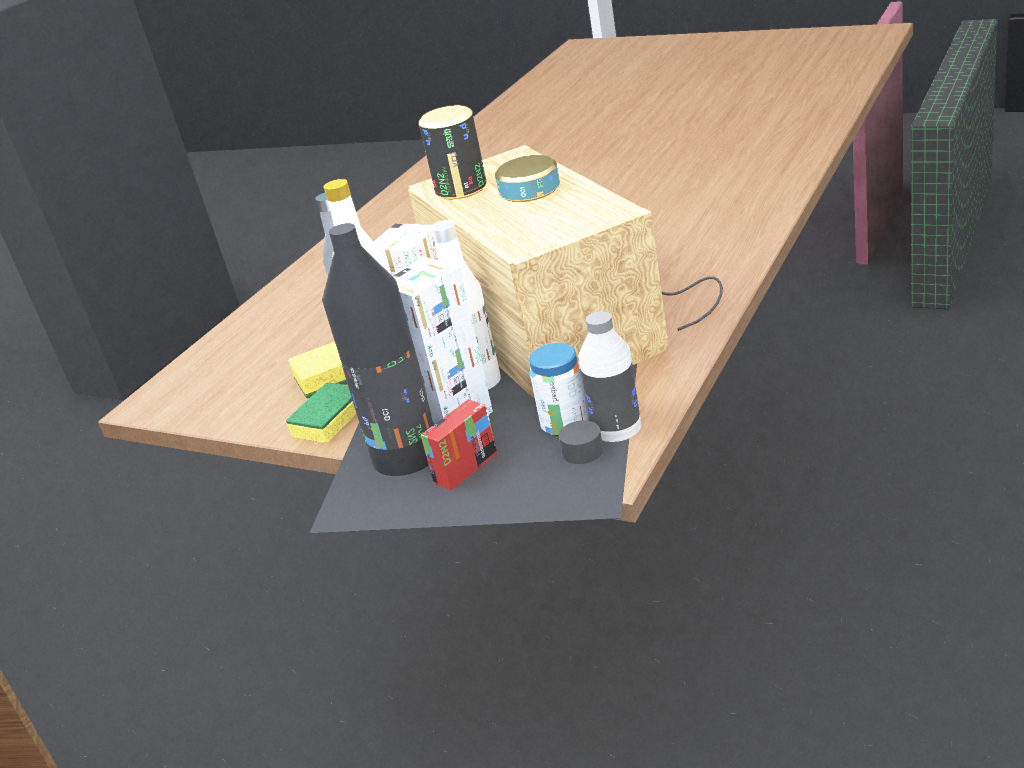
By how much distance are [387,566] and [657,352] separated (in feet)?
4.07

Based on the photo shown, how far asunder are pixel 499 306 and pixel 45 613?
171.6 centimetres

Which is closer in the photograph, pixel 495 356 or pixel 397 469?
pixel 397 469

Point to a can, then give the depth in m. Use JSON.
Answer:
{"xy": [527, 178], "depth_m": 1.507}

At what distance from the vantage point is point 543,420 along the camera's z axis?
1.40 metres

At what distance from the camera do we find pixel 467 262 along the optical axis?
152.3 centimetres

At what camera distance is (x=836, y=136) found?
2.04 meters

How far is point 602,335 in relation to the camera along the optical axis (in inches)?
51.82

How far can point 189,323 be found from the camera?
12.090ft

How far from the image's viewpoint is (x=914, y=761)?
1.90 meters

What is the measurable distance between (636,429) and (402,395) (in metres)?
0.28

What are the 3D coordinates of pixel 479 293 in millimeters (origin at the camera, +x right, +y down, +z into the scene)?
(-42, -116, 1470)

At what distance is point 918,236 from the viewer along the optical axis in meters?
2.97

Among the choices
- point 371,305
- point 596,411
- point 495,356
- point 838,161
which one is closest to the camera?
point 371,305

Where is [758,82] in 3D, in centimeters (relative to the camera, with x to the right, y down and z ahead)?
(50.5, -61.8, 235.0)

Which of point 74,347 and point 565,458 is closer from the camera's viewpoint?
point 565,458

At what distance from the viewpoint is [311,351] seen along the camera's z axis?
1.64 metres

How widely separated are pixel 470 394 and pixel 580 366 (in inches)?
6.46
